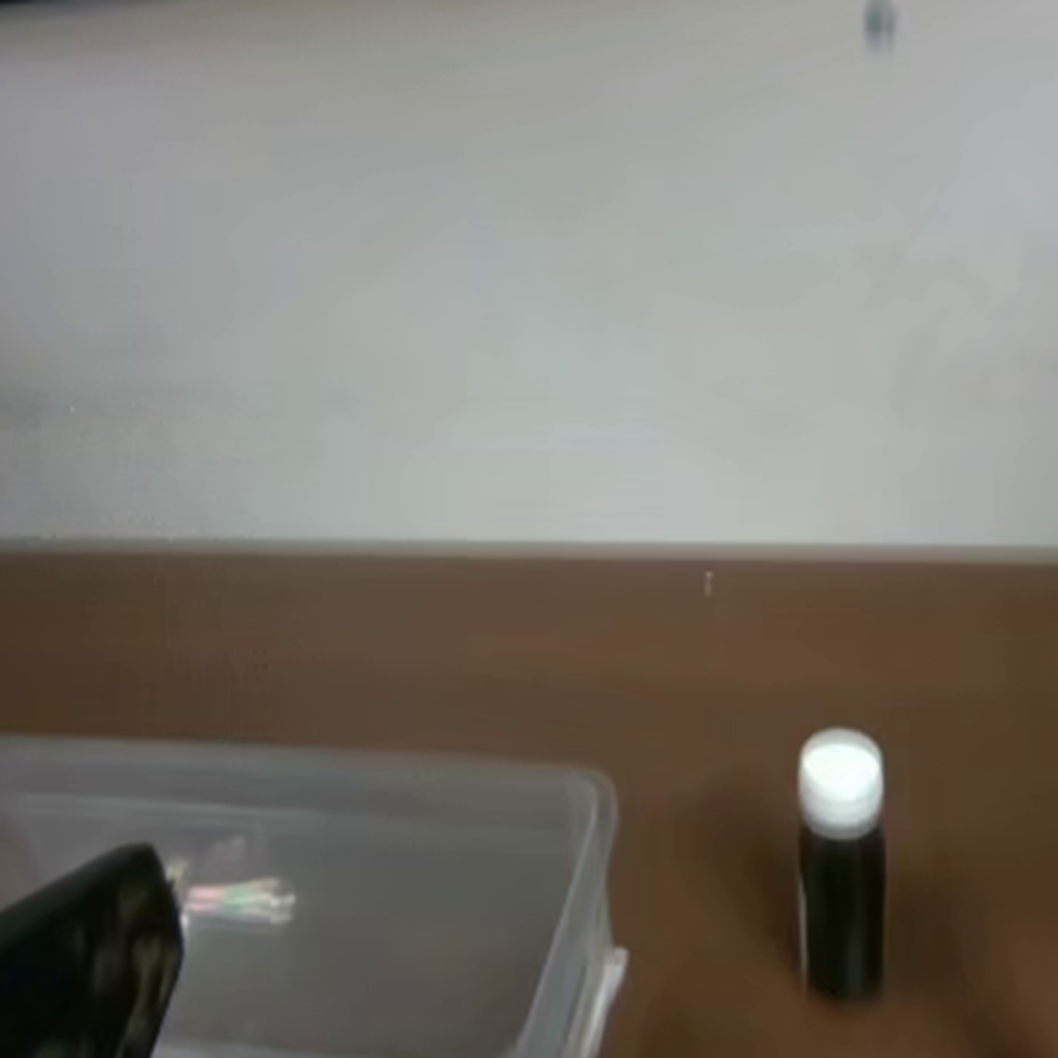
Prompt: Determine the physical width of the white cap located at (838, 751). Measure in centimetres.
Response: 2.8 centimetres

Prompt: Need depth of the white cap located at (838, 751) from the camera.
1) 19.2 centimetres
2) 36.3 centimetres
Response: 2

